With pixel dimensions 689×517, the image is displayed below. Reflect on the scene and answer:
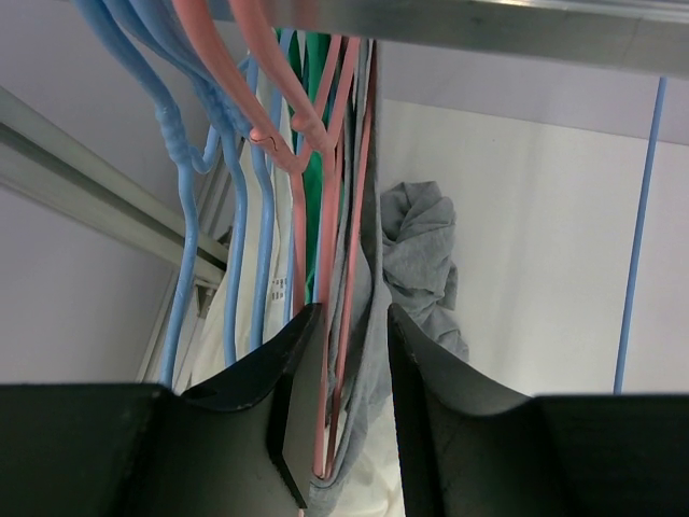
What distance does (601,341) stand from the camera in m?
0.488

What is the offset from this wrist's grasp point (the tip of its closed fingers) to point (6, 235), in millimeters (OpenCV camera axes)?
(-280, -39, 189)

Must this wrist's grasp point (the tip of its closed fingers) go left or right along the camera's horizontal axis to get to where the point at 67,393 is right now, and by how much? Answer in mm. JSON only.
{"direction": "left", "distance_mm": 24}

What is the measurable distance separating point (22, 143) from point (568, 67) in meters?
0.513

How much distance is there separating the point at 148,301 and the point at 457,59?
1.599 ft

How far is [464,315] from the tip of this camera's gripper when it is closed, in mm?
393

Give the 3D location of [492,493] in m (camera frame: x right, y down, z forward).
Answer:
(0.014, 0.023, 0.041)

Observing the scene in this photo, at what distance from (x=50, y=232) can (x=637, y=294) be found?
63.0 centimetres

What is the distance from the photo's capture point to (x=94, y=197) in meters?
0.268

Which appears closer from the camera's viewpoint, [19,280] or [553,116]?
[19,280]

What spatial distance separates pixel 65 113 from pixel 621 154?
63.3 centimetres

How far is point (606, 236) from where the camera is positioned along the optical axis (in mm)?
519

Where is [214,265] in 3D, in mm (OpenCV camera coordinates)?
(-141, 7, 439)

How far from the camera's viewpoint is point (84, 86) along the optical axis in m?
0.386

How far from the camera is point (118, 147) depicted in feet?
1.449

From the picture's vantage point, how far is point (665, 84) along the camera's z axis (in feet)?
1.458

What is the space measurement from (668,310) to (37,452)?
60.7 cm

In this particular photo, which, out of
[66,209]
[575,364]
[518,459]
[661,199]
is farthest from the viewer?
[661,199]

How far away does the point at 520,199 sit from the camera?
0.543 metres

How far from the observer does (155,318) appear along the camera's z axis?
0.558 meters

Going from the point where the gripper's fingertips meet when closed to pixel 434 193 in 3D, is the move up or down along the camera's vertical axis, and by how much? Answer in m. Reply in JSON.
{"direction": "up", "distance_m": 0.096}

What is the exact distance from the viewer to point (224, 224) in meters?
0.579

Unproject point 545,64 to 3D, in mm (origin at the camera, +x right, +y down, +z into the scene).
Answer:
(222, -222, 473)

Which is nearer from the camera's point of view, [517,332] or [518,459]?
[518,459]

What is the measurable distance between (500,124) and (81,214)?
1.677 feet

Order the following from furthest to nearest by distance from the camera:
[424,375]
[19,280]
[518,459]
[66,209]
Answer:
[19,280] → [66,209] → [424,375] → [518,459]

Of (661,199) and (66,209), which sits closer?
(66,209)
